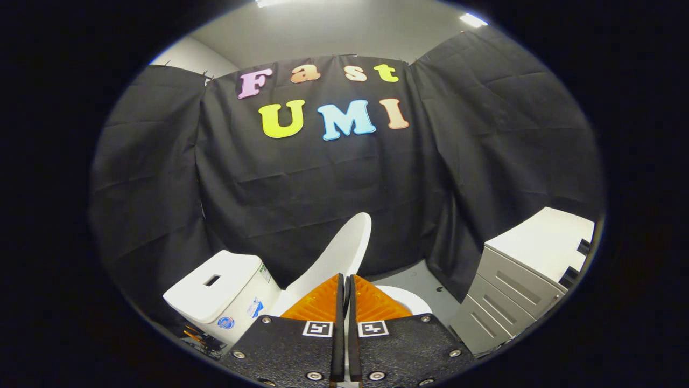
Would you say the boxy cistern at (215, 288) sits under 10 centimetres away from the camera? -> No.
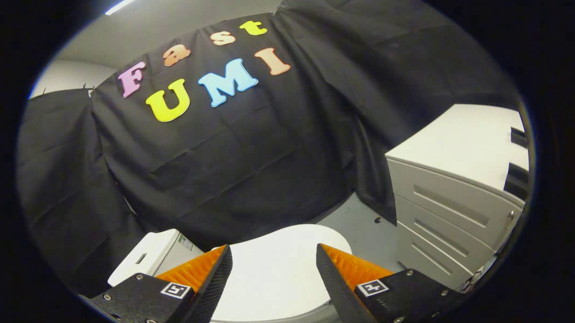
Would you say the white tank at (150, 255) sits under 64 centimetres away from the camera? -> Yes.
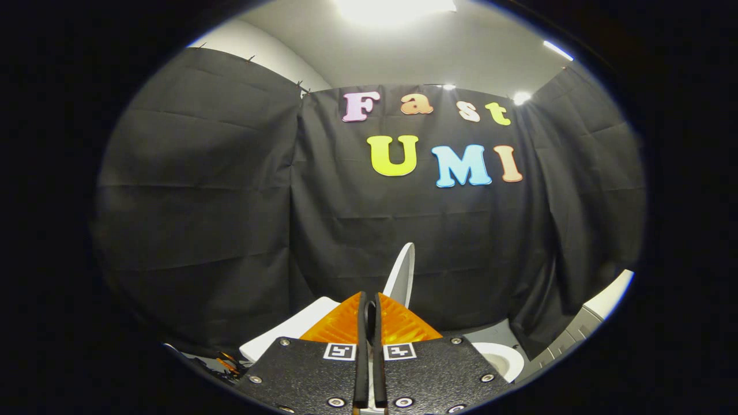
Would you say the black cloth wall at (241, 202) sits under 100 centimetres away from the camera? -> Yes.
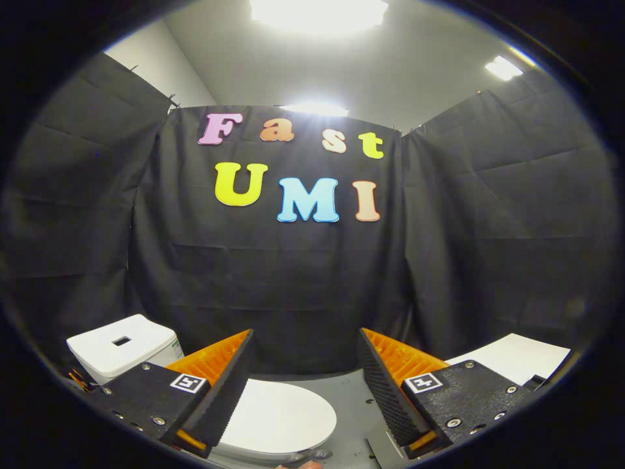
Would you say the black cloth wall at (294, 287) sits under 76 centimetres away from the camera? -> No.
